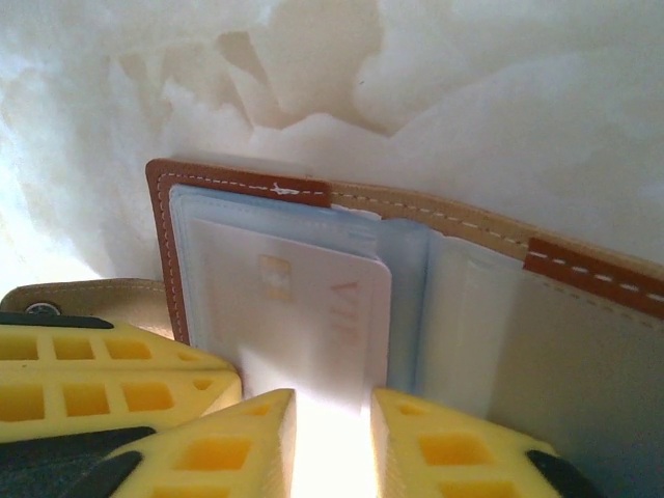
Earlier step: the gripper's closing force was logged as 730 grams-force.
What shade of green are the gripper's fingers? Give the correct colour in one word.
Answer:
Yellow
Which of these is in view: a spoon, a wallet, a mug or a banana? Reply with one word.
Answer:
Wallet
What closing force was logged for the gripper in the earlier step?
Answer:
The logged closing force was 730 grams-force.
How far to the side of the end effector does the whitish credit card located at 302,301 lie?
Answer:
0.007 m to the left
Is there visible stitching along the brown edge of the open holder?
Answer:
Yes, a line of pale stitching runs along the brown edge.
